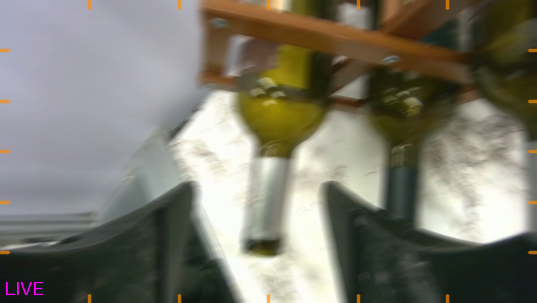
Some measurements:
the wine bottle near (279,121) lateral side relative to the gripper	right
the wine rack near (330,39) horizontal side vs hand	right
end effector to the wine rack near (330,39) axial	67 mm
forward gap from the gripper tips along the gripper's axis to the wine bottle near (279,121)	53 mm
